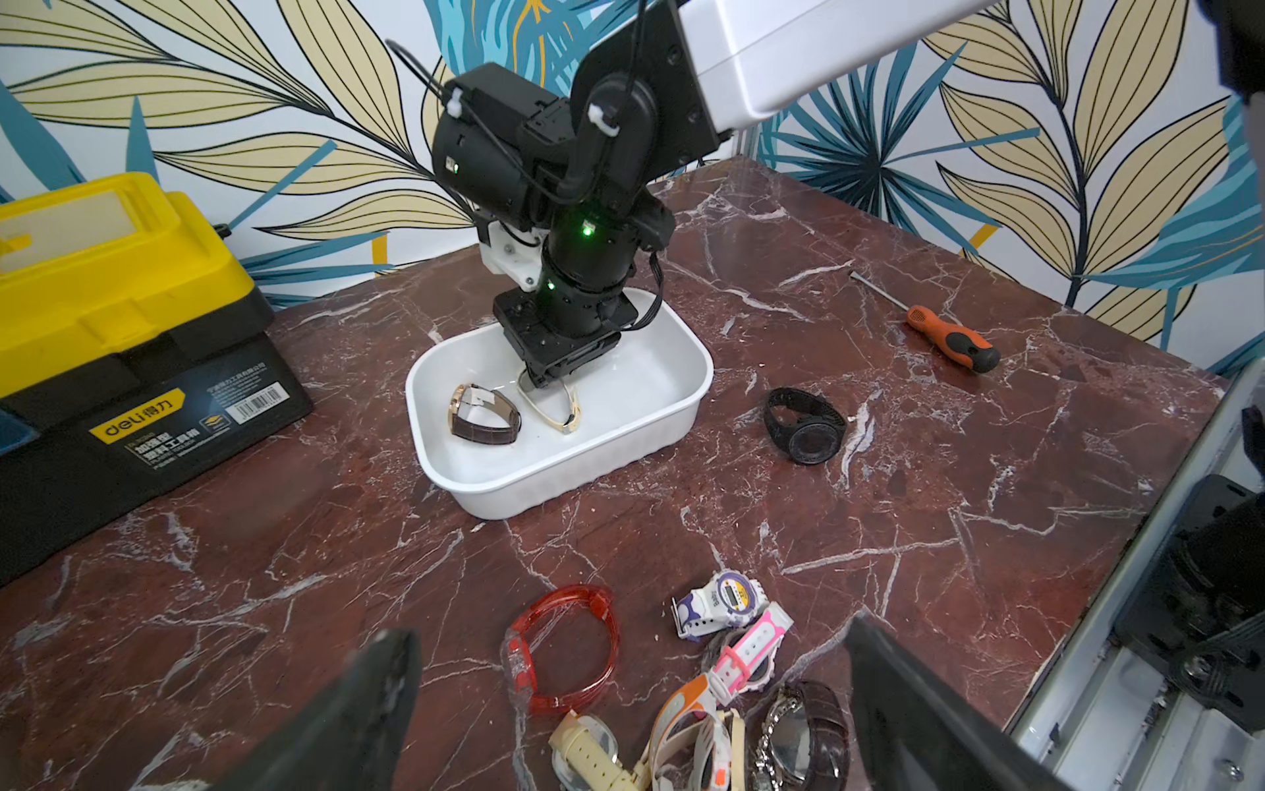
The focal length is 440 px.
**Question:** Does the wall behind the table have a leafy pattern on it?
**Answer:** Yes, it does.

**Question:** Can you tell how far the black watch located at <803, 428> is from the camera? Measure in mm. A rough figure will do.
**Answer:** In camera coordinates, the black watch located at <803, 428> has a depth of 369 millimeters.

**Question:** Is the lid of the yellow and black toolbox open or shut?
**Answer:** Shut.

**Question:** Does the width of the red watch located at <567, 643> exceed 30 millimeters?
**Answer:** Yes

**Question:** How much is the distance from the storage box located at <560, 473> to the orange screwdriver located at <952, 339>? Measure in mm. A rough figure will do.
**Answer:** Taking depth into account, the storage box located at <560, 473> and the orange screwdriver located at <952, 339> are 424 millimeters apart.

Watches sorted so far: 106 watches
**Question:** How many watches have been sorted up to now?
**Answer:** So far, 106 watches have been sorted.

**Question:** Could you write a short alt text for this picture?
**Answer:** A robot arm reaches into a white tray holding watches, with more watches scattered on a marbled tabletop.

